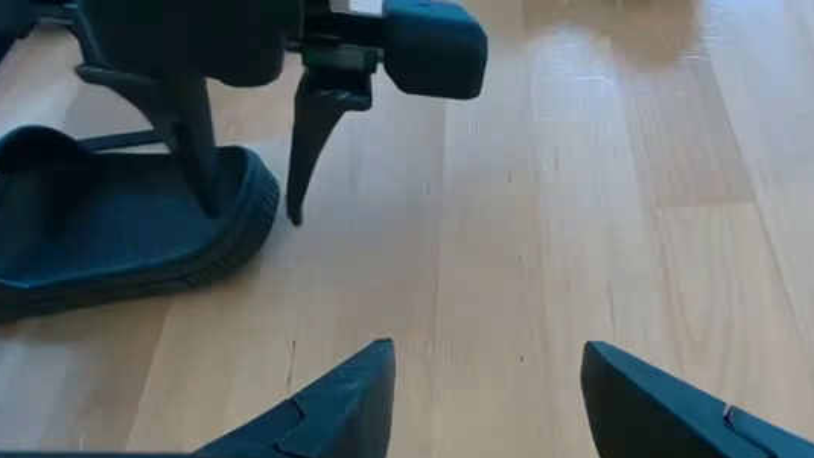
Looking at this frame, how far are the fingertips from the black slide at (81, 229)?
Distance is 26.7 cm.
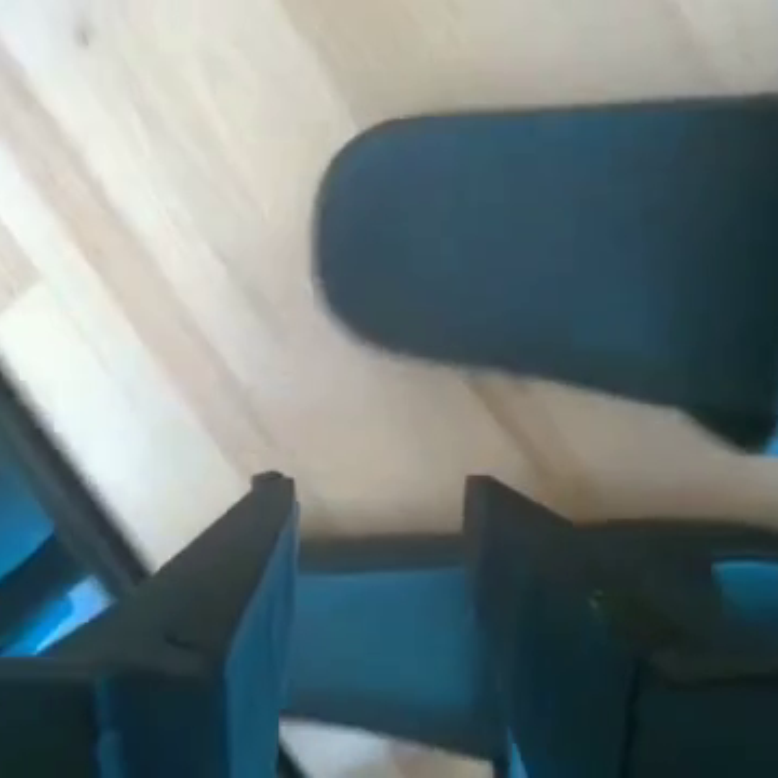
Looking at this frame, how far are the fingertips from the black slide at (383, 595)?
Distance is 16.2 cm.
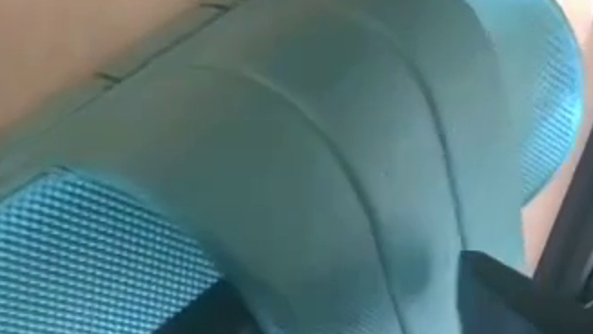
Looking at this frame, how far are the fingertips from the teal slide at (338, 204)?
Distance is 2.0 cm.
